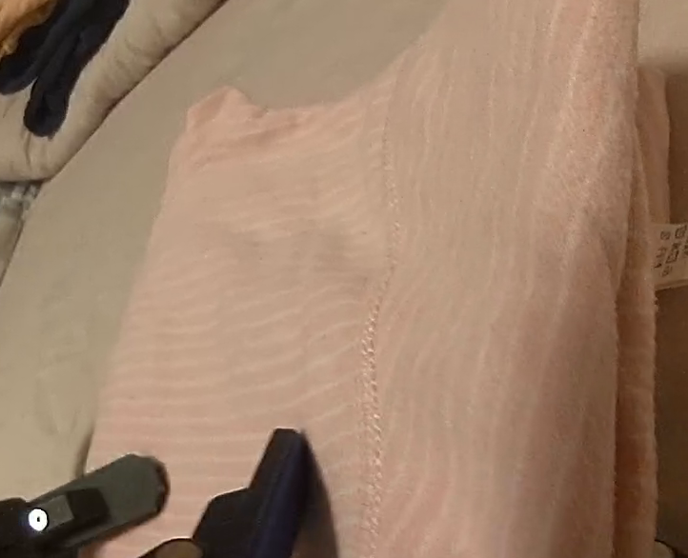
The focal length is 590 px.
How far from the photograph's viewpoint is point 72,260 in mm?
382

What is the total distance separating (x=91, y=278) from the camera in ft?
1.087

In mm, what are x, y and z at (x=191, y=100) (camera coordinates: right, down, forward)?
(-96, -110, 344)

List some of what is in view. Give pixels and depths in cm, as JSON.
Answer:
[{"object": "white care label", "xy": [679, 252], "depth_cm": 9.1}]

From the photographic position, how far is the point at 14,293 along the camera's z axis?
1.670ft

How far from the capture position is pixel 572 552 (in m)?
0.061

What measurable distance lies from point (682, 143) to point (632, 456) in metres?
0.070

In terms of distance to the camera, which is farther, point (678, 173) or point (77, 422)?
point (77, 422)

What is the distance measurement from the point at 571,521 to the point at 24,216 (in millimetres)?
728

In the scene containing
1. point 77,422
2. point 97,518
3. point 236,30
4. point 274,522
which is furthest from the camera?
point 236,30

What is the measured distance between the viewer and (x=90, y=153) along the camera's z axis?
0.517 m

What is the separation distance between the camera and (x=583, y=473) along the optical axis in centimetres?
6.4

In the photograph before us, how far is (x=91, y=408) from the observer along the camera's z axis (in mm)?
251

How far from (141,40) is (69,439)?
0.341 meters

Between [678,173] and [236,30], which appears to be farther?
[236,30]

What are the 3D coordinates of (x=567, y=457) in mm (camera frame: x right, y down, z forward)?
(27, 22, 65)

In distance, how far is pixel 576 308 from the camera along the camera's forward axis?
0.228ft

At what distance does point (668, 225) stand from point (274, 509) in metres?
0.086
